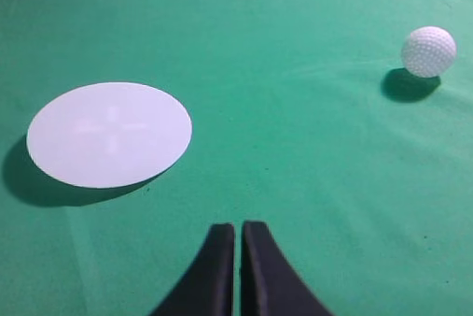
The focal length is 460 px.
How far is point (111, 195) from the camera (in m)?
0.30
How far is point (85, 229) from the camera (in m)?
0.28
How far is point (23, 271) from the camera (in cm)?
26.5
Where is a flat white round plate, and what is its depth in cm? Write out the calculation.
Position in the image: (109, 134)
Endpoints: (27, 135), (191, 135)
Size in pixels = 191 - 27 = 164 px
Real size ≈ 11.9 cm
Depth = focal length × real size / size in pixels = 460 × 11.9 / 164 = 33.4 cm
